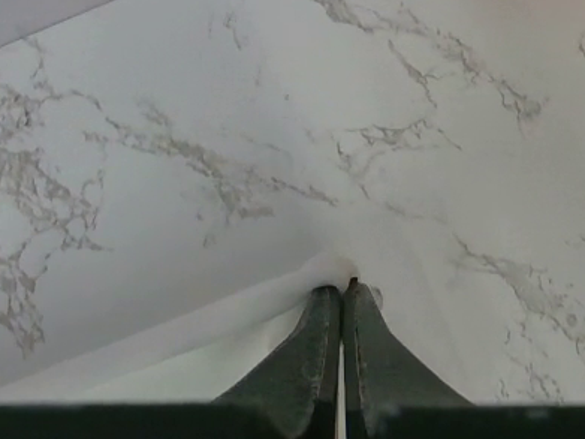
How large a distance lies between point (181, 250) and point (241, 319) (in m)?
0.04

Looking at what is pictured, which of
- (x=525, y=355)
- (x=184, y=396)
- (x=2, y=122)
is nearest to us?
(x=525, y=355)

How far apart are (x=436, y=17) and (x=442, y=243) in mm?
105

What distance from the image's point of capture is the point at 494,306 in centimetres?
23.8

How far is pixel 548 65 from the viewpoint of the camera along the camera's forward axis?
0.25m

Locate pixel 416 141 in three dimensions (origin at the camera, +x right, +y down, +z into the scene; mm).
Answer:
(55, -34, 254)

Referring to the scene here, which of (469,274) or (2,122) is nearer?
(469,274)

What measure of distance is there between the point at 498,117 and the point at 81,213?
0.19m

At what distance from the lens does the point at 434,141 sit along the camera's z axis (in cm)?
25.3

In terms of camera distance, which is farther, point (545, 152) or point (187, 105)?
point (187, 105)

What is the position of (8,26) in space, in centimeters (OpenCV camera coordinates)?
(-12.7, -8.7, 27.4)

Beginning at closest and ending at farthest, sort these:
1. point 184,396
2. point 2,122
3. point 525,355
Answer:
point 525,355 < point 184,396 < point 2,122

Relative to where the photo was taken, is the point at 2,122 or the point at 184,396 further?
the point at 2,122

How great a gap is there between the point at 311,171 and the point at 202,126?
0.05m

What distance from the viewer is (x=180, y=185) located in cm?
26.4

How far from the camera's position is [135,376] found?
25.6cm

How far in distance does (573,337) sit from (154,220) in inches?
7.30

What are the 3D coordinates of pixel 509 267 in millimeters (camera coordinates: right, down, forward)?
(92, 20, 240)

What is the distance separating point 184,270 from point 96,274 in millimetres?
38

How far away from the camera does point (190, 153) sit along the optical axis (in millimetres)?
266

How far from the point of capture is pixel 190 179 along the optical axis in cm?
26.4

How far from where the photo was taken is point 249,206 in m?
0.26

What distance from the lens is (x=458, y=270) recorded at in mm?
243
